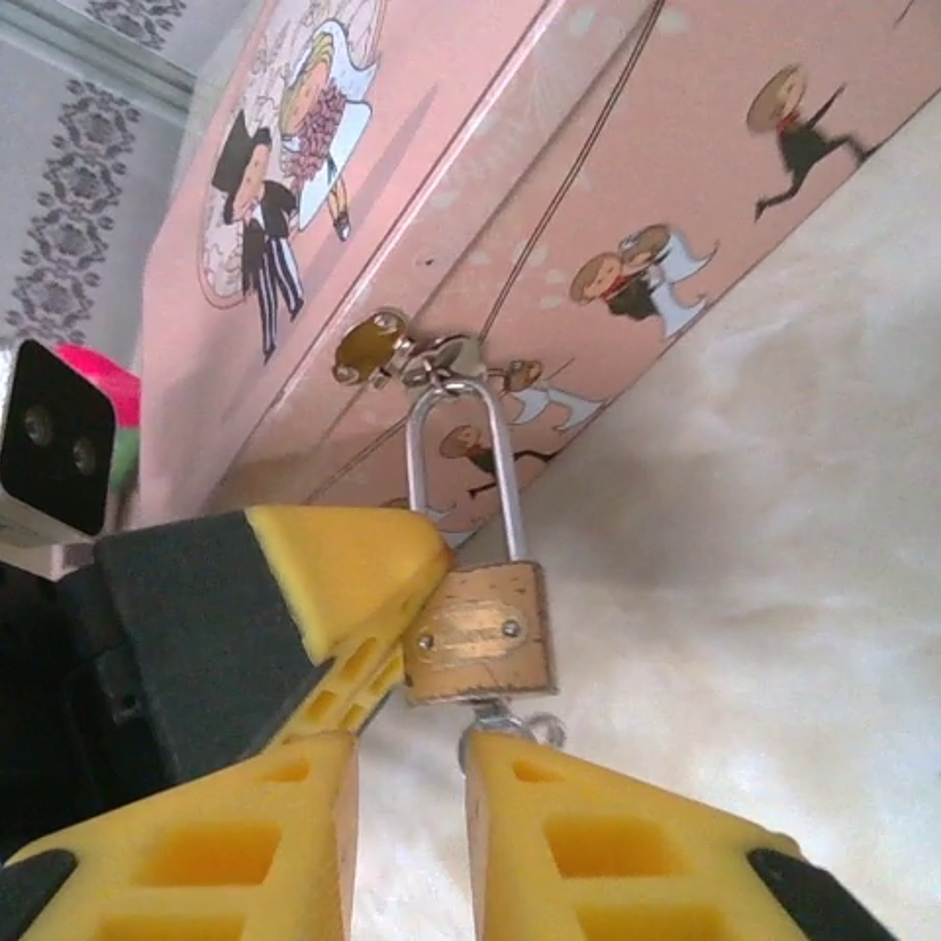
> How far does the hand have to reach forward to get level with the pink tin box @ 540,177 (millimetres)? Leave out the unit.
89
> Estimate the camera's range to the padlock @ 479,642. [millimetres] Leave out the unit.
151
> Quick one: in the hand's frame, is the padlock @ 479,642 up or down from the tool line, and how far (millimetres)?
down 22
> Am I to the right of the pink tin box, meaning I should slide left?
no
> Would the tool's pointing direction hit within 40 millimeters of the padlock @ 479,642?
yes
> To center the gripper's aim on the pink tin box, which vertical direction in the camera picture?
up
